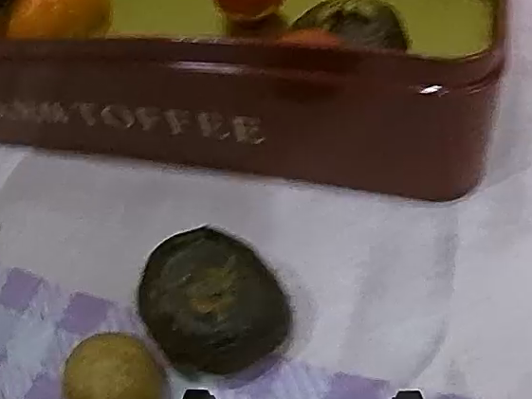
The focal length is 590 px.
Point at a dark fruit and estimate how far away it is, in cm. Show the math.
Location: (211, 304)
Endpoints: (169, 239), (251, 365)
Span in the image = sqrt((251 - 169)^2 + (365 - 239)^2) = 150 px
Physical span: about 3.6 cm
Depth = focal length * physical span / span in the image = 590 * 3.6 / 150 = 14.2 cm
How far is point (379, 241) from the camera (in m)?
0.158
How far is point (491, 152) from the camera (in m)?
0.169
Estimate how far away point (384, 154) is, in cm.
15.1
